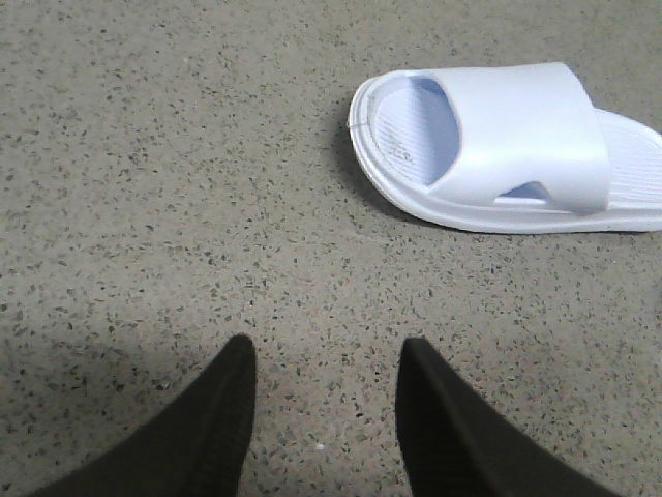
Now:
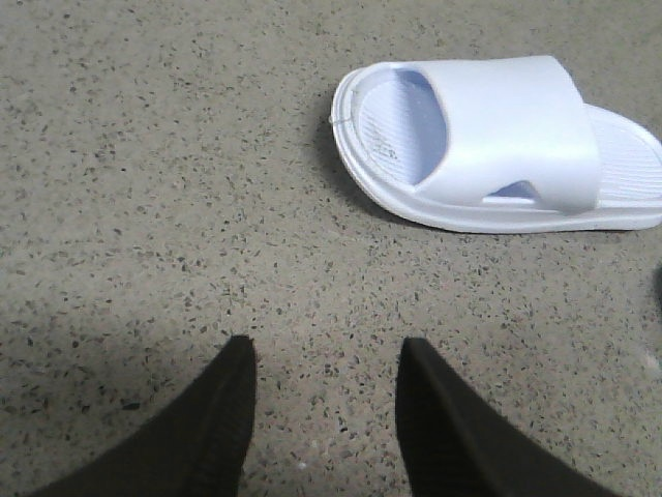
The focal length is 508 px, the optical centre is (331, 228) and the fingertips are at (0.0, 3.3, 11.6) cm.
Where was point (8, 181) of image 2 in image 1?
[51, 181]
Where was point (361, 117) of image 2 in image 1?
[377, 121]
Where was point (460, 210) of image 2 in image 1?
[474, 210]
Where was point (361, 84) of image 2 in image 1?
[377, 91]
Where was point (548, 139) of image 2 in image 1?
[558, 141]
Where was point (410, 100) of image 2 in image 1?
[424, 106]
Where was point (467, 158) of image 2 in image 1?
[478, 160]
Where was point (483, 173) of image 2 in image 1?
[495, 174]
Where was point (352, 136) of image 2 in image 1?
[368, 139]
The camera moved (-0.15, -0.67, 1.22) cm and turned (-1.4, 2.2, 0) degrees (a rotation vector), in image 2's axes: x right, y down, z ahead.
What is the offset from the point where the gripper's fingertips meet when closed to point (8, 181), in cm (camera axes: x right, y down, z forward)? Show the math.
Match in image 1: (51, 181)
Lens distortion: small, but the shift is too small to rely on once the turn is undone
Estimated depth: about 19.1 cm
Right of the camera: about -12.0 cm
Down from the camera: about -1.7 cm
Offset = (right, down, depth) - fingertips = (-12.0, -1.7, 19.1) - (0.0, 3.3, 11.6) = (-12.0, -5.0, 7.5) cm
If I closed now, would that point be between the fingertips? no
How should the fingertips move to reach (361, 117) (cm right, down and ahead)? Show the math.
Match in image 1: (377, 121)
Lens distortion: small
With the camera's turn undone = (377, 121) rotated by (1.4, -2.2, 0) degrees = (358, 108)
Parallax in y = 108 - 117 = -9 px, too small to triangulate
Estimated depth: about 24.2 cm
Right of the camera = (x - centre x) * depth / focal length = (361 - 331) * 24.2 / 508 = 1.4 cm
Down from the camera = (y - centre y) * depth / focal length = (117 - 228) * 24.2 / 508 = -5.3 cm
Offset = (right, down, depth) - fingertips = (1.4, -5.3, 24.2) - (0.0, 3.3, 11.6) = (1.4, -8.6, 12.6) cm
If I closed now, would that point be between the fingertips? no
